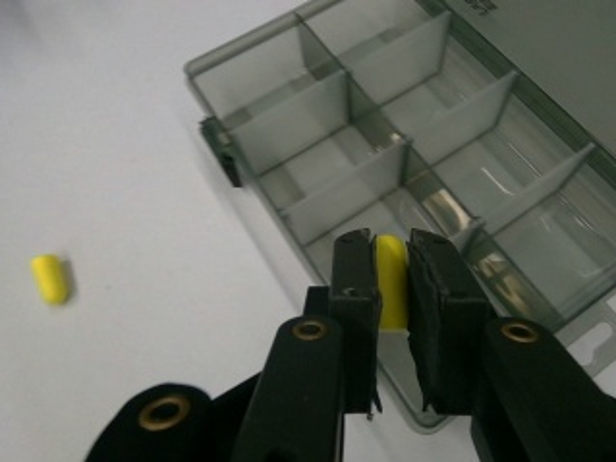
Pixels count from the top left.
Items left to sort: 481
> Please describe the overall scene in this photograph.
A black two-jaw gripper holds a small yellow object near a transparent, smoky-grey compartment box on a white surface. Another small yellow piece lies on the surface to the left. The compartments that can be seen appear to be empty.
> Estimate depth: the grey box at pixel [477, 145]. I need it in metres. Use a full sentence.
The grey box at pixel [477, 145] is at a depth of 0.218 metres.
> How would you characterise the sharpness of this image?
The image is somewhat soft and grainy, with limited fine detail.
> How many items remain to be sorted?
481 items
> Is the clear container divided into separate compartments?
Yes, the clear container is divided into several compartments.
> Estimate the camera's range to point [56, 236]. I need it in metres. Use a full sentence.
The depth of point [56, 236] is 0.238 metres.
